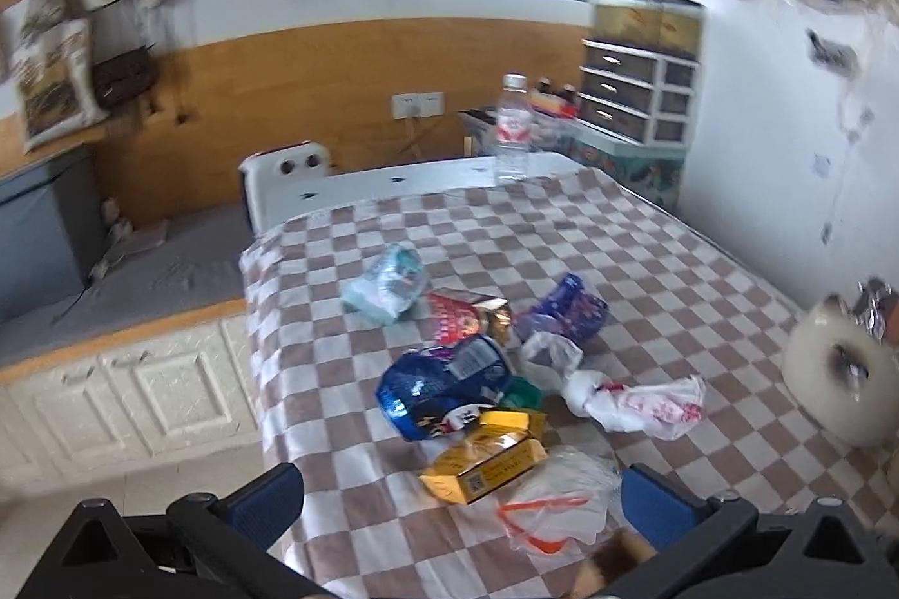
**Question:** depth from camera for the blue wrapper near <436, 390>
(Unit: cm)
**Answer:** ~36.2 centimetres

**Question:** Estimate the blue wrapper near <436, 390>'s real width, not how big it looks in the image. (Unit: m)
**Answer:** ~0.072 metres

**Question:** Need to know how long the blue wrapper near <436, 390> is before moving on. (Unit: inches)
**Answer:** ~4.1 inches

